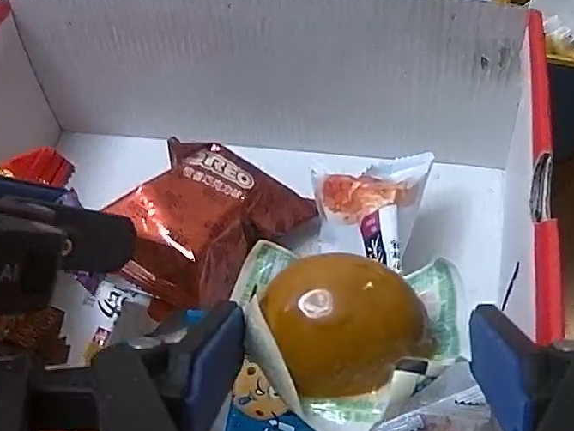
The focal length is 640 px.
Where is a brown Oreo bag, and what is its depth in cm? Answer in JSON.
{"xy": [202, 215], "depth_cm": 25.9}
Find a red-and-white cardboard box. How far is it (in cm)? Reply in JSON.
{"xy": [270, 47], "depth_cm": 30.0}
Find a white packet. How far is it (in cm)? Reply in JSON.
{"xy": [377, 210], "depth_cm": 26.0}
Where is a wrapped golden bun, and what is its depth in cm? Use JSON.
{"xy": [343, 322], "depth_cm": 12.9}
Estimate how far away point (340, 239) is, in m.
0.282
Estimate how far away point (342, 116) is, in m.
0.325
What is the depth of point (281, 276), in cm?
13.9
